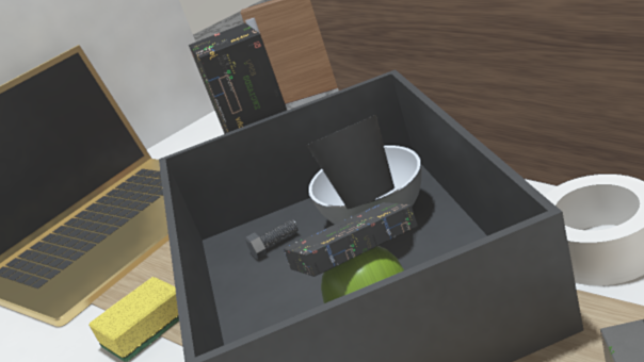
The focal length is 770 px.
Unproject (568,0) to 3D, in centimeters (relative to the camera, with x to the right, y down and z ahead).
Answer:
(33.6, -24.6, 102.8)

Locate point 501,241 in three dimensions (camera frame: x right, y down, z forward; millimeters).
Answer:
(135, 45, 571)

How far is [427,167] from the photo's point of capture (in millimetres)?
928

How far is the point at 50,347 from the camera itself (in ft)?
2.811

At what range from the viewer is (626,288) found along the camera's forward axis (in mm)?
659

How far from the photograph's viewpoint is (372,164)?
29.71 inches

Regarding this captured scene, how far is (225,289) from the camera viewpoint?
2.762 feet

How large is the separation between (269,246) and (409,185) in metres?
0.188

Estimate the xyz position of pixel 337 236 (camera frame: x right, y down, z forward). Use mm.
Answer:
(13, 47, 651)

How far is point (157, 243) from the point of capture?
97.1cm

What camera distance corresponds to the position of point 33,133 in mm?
1101

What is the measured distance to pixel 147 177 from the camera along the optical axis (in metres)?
1.155

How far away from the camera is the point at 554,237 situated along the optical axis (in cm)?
58.2
